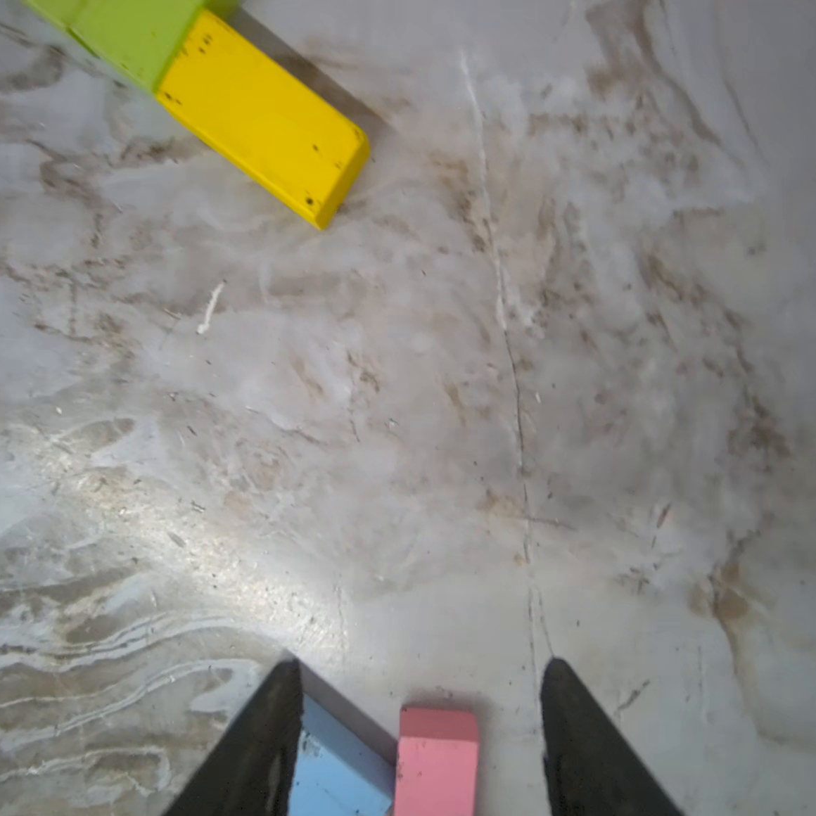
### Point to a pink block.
[437, 774]

